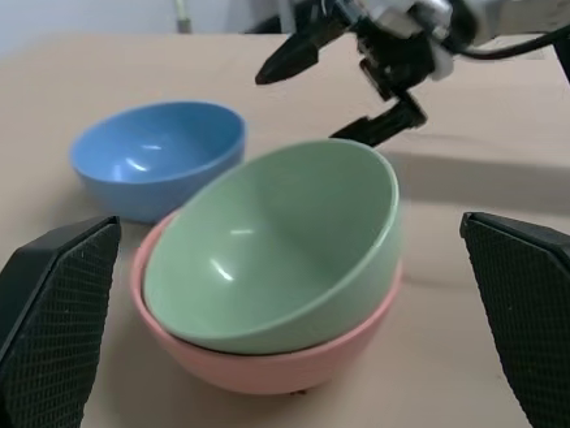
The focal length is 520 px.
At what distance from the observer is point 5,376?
56mm

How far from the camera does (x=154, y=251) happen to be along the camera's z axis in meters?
0.28

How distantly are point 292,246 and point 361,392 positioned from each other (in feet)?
0.30

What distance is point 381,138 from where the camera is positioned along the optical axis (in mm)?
360

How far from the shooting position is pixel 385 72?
0.34 m

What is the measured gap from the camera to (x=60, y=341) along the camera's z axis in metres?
0.07

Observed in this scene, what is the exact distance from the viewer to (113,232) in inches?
3.89

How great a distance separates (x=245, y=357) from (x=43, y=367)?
156 millimetres

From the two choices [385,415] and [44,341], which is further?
[385,415]

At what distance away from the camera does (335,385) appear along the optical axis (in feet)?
0.87

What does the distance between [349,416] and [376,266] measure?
0.08 m

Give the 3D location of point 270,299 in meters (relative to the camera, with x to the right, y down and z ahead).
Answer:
(-0.009, 0.047, 0.287)

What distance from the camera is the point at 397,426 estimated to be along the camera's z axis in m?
0.24

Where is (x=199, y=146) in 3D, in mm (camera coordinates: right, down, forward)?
(-74, -59, 440)

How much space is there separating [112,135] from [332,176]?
0.22 m

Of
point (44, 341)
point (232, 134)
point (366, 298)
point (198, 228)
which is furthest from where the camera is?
point (232, 134)

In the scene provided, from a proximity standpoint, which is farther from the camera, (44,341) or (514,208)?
(514,208)

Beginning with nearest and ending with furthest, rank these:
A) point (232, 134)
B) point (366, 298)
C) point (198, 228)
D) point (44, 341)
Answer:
point (44, 341), point (366, 298), point (198, 228), point (232, 134)

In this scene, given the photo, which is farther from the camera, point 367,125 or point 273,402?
point 367,125

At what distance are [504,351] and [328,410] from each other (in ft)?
0.58

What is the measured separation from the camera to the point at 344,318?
213mm

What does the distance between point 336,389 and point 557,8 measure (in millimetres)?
268

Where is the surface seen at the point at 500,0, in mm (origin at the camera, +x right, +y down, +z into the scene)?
(137, -136, 328)
